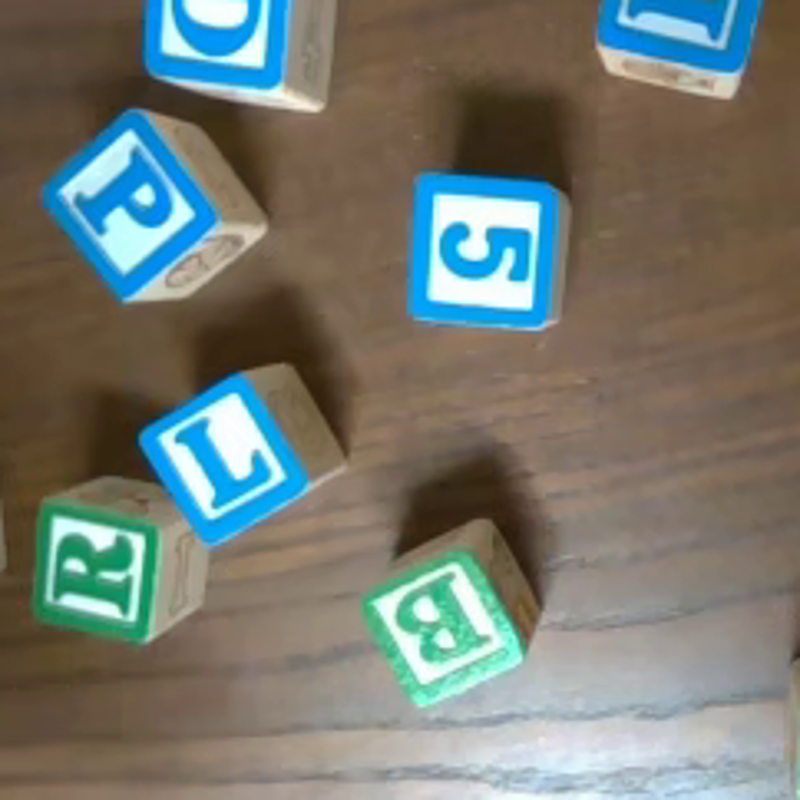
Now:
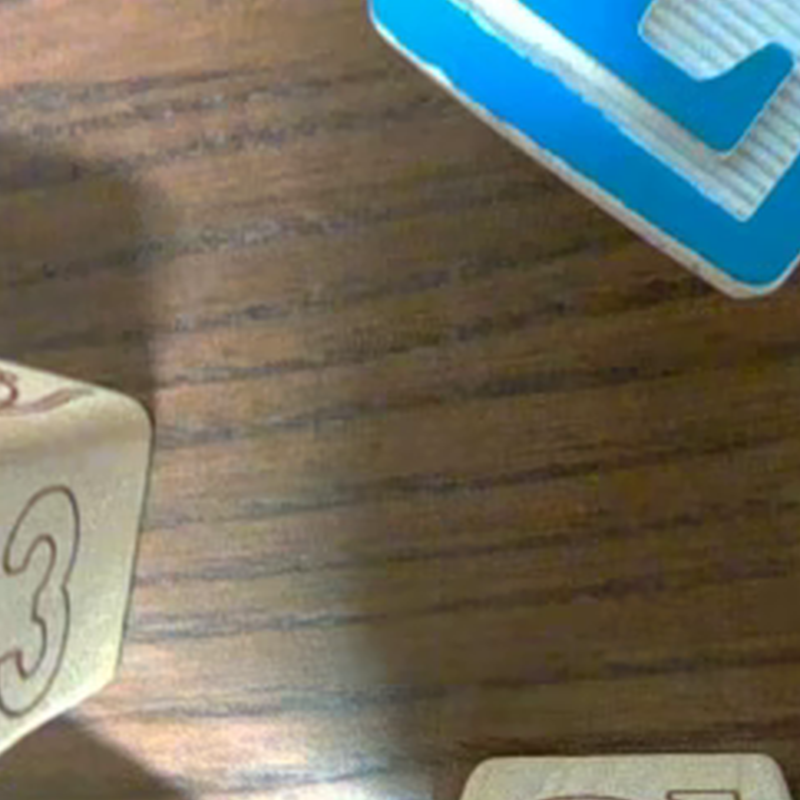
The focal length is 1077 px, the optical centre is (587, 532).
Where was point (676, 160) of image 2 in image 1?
out of view
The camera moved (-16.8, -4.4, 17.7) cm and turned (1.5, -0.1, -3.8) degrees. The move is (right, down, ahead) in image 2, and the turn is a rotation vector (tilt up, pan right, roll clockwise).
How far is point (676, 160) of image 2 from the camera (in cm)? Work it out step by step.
Same point in image 1: out of view, so can't triangulate
Depth by eye ≈ 6.2 cm
